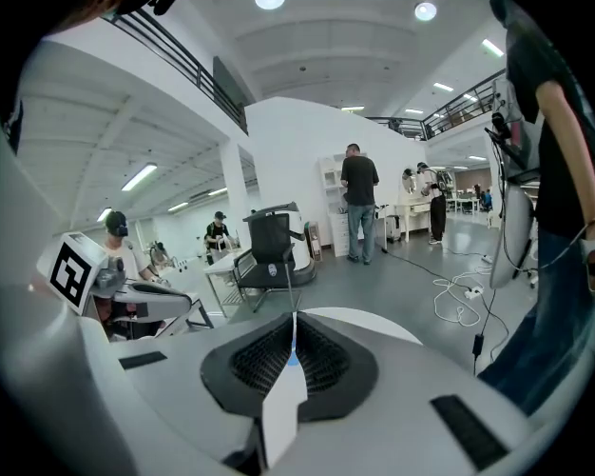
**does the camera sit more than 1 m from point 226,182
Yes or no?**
Yes

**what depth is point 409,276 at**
About 1.50 m

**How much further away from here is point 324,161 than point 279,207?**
About 0.86 m

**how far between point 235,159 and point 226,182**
About 0.40 m

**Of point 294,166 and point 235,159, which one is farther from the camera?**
Point 294,166

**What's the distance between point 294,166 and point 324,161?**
About 0.61 m

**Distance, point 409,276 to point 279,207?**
About 1.82 m

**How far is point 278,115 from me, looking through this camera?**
About 2.52 m

